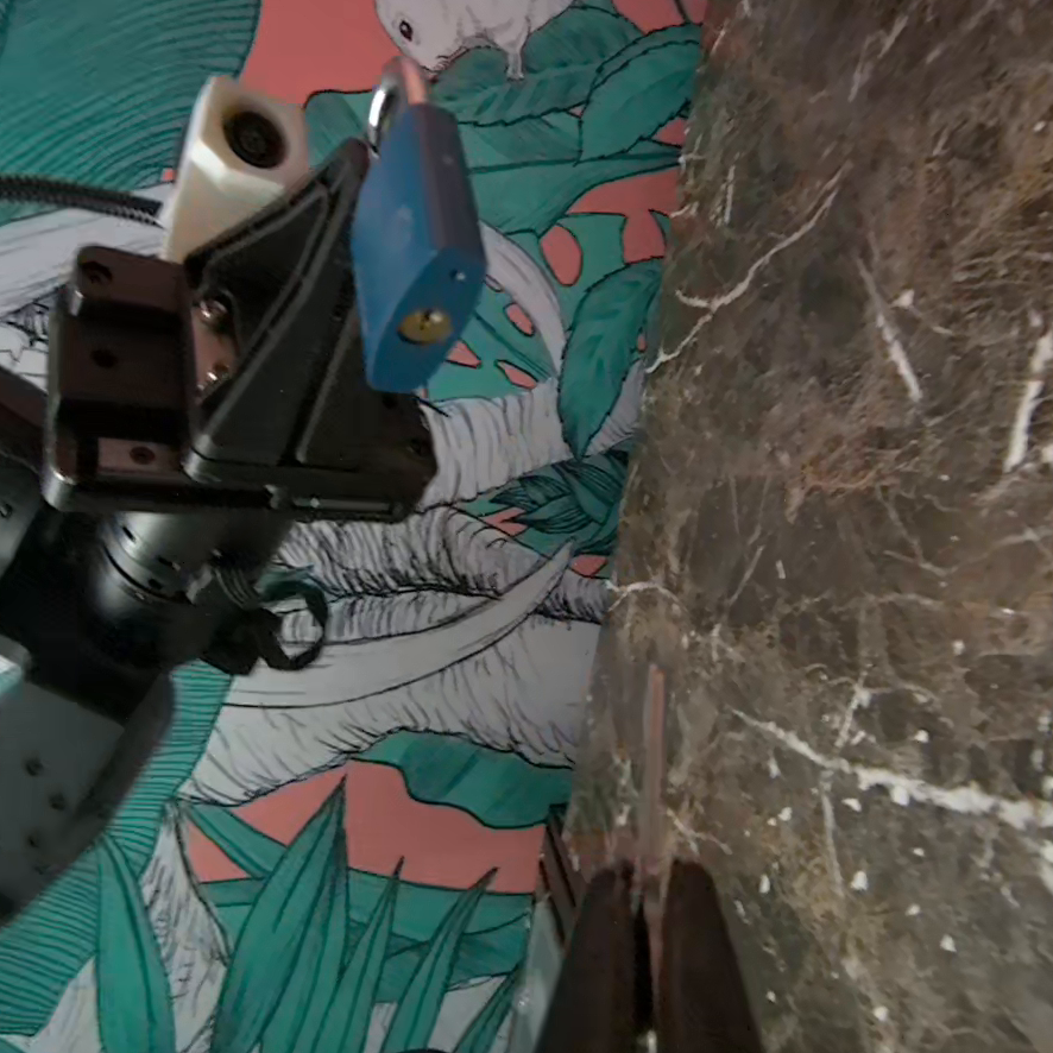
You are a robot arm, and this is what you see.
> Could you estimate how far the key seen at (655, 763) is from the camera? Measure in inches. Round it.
19 inches.
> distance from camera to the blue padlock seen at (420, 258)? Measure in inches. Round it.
6 inches.
